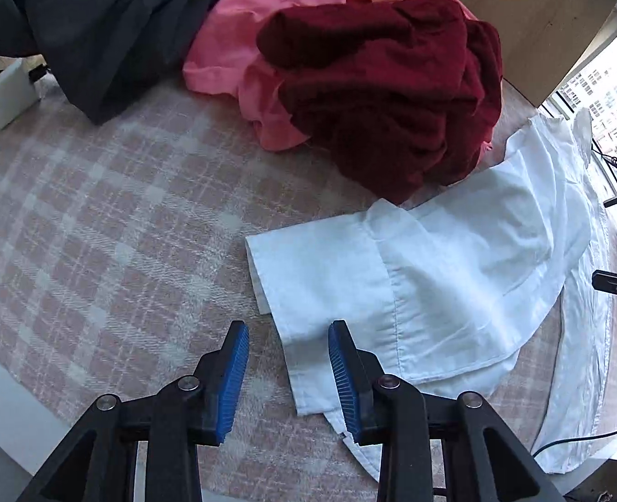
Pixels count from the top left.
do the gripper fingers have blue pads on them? Yes, both visible fingers have blue pads on one side.
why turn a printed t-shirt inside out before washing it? It cuts down rubbing on the print, so it fades and cracks less.
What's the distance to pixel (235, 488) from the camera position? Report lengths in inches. Roughly 4.0 inches from the viewpoint.
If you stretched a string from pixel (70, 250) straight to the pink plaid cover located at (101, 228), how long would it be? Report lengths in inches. About 0.9 inches.
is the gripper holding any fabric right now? No, the fingers are open with nothing gripped between them.
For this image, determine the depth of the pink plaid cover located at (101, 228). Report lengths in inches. Depth: 4.8 inches.
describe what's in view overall A black gripper with blue finger pads is over a surface with a checked covering. A pale, long piece of fabric lies on the right, with a pile of dark red and pink fabric at the top and some dark fabric at the top left. There's also something brown and flat-sided near the top right.
